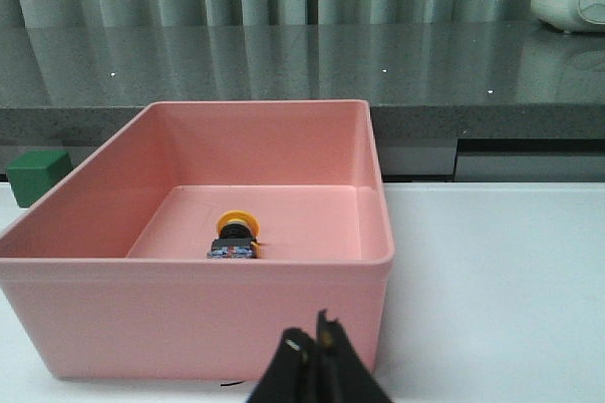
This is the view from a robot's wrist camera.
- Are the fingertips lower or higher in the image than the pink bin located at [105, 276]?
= lower
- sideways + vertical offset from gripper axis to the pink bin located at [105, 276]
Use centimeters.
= left by 11.7 / down by 5.3
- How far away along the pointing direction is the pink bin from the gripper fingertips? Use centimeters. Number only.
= 15.6
